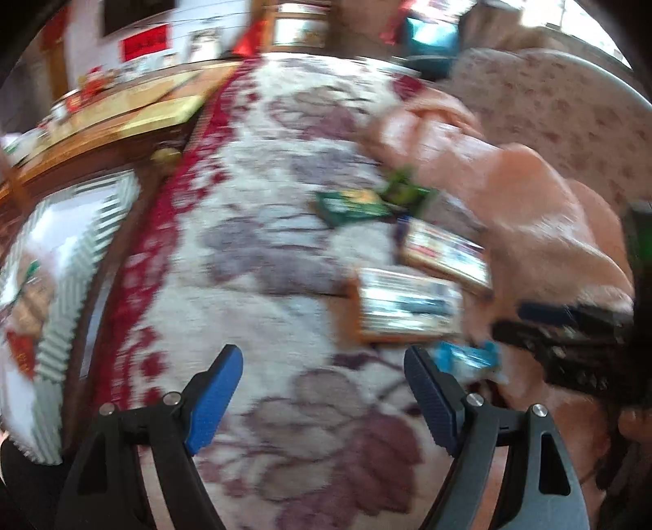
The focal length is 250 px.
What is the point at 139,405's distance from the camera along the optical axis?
0.139m

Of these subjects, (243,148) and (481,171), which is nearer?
(481,171)

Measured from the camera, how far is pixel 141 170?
27.3cm

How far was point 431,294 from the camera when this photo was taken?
8.04 inches

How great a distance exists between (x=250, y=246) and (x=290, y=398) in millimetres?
135

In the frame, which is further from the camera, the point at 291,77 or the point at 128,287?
the point at 291,77

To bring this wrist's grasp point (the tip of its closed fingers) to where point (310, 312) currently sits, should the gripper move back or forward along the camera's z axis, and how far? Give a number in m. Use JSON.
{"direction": "forward", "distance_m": 0.068}

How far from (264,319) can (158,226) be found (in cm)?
17.7

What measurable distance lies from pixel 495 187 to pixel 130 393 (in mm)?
432

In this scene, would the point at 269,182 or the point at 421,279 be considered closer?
the point at 421,279

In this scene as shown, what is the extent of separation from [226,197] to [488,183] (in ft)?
1.032

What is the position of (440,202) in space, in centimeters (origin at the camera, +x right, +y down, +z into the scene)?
(13.9, -9.3, 26.2)

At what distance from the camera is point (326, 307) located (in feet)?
0.669

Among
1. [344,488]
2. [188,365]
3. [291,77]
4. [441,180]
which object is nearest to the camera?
[344,488]

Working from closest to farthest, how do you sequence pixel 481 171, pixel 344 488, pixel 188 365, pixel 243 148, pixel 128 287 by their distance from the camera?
pixel 344 488 → pixel 188 365 → pixel 128 287 → pixel 481 171 → pixel 243 148

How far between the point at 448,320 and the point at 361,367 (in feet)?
0.293

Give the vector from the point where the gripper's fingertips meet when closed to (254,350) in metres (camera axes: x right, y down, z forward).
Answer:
(-0.051, 0.016, 0.045)

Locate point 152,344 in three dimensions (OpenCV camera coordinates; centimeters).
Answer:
(-14.0, 5.2, 16.7)

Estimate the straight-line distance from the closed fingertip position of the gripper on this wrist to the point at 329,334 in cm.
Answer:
6.2

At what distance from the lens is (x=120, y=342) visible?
165 millimetres

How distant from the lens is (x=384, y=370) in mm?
184

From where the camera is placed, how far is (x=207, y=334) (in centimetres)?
17.7

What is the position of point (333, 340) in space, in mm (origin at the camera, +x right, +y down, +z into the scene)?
(8, 45, 190)

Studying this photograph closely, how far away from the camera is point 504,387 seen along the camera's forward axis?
0.618 feet

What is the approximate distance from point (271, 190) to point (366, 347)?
0.663ft

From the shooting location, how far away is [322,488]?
12.8 cm

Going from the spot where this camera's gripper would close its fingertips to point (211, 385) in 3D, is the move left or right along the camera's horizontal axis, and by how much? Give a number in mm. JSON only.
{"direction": "left", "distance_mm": 40}
